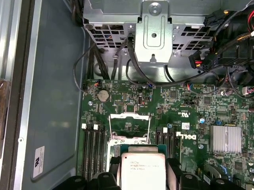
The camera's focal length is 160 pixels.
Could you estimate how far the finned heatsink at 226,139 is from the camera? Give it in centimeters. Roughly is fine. 25 cm.
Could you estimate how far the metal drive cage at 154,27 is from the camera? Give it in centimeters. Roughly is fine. 20 cm.
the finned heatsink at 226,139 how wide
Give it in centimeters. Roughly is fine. 5 cm.
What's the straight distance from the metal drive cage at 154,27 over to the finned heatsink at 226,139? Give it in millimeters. 207 mm.
